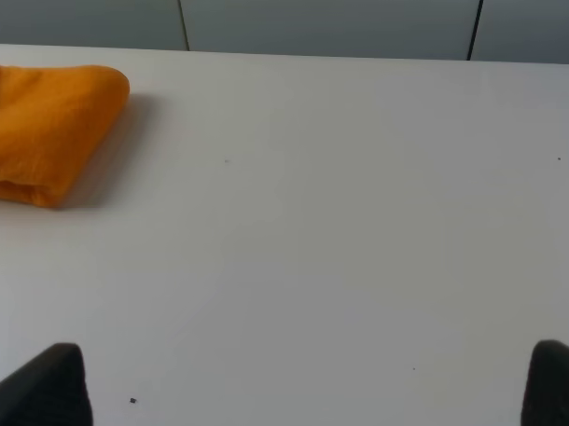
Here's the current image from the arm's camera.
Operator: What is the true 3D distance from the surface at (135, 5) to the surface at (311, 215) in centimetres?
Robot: 44.0
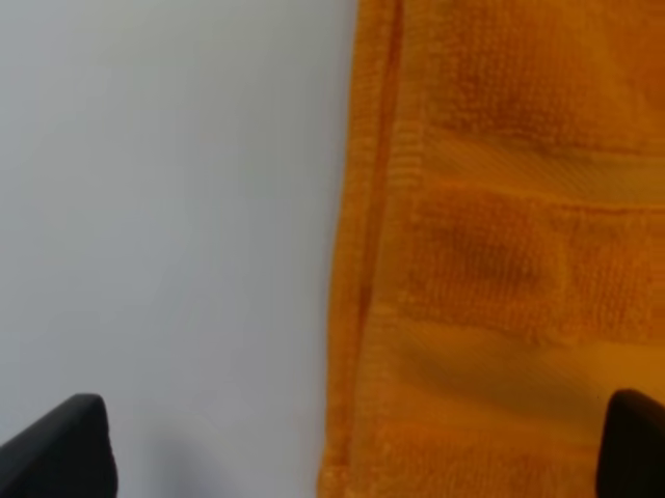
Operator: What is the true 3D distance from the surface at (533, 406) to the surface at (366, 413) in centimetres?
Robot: 3.7
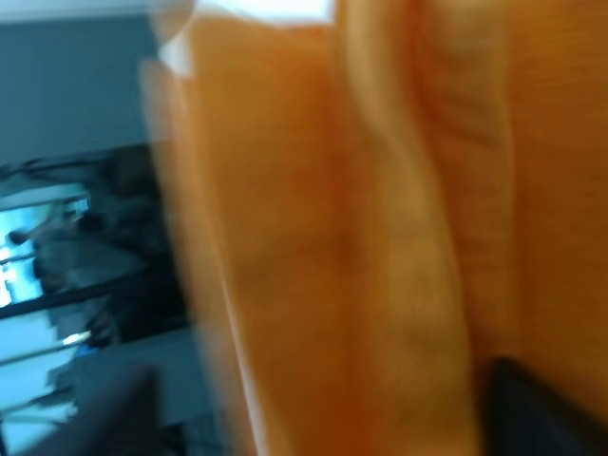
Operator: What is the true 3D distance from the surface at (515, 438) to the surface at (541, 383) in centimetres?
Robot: 1.1
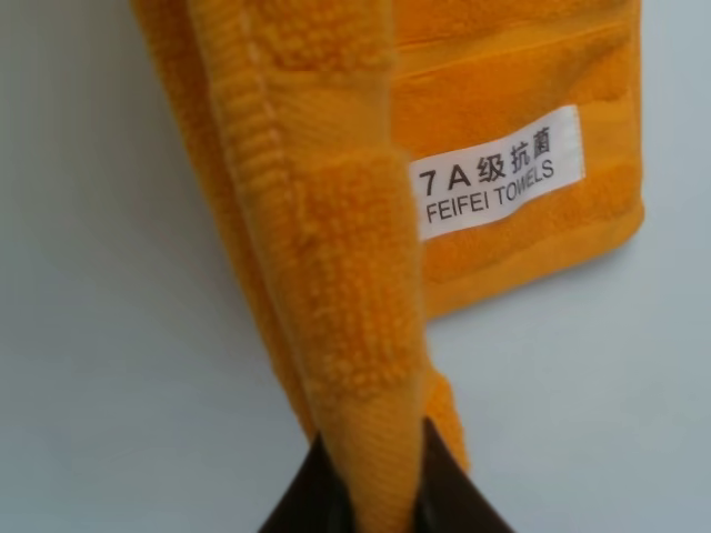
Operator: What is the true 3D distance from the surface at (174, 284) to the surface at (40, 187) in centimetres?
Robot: 5.1
